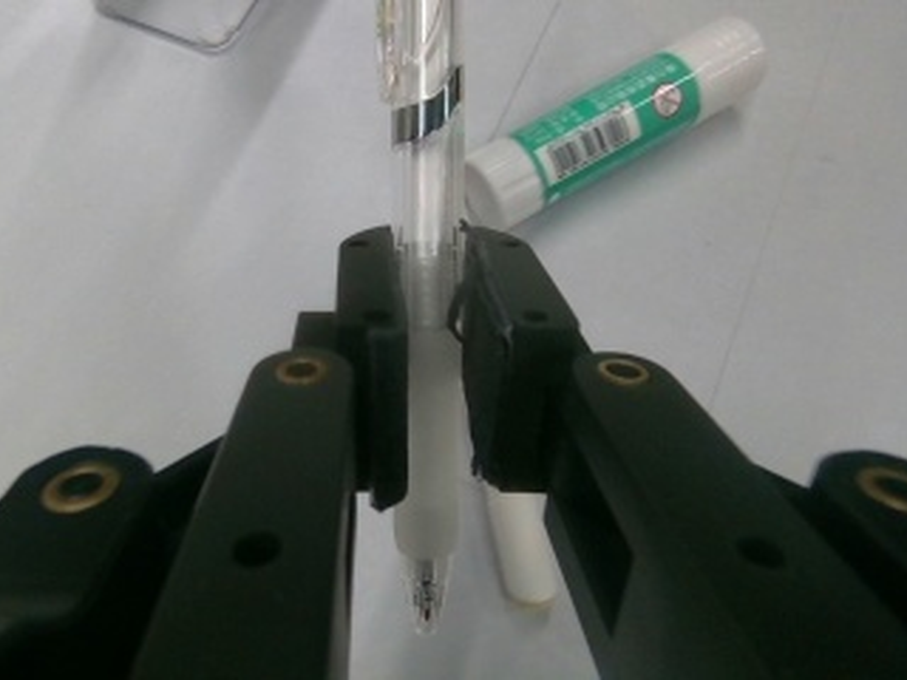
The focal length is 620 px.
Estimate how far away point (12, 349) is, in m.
0.192
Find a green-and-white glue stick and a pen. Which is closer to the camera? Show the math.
Green-and-white glue stick: at (537, 162), depth ≈ 17.5 cm
Pen: at (429, 250), depth ≈ 9.3 cm
Depths: 9.3 < 17.5
Closer: pen
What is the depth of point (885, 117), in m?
0.201
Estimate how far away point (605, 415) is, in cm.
7.3
